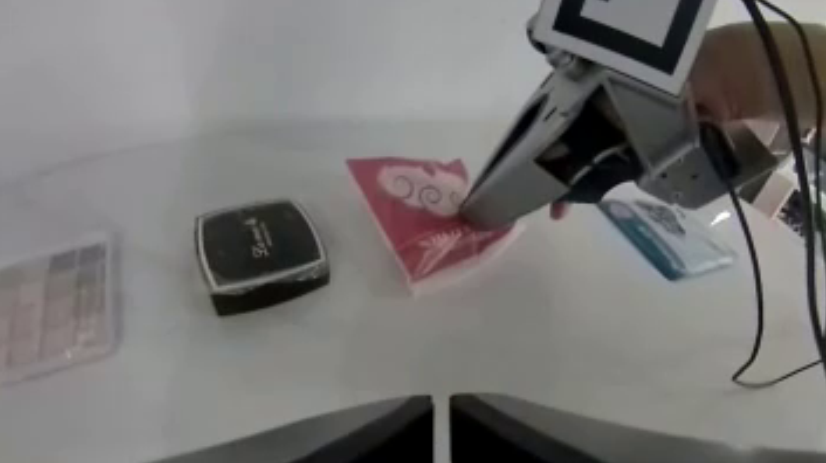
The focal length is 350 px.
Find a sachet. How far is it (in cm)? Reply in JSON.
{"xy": [417, 223], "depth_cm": 21.8}
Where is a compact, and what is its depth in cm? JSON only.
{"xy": [263, 253], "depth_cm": 17.9}
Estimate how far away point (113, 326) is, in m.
0.14
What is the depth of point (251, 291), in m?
0.16
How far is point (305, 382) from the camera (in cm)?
14.9
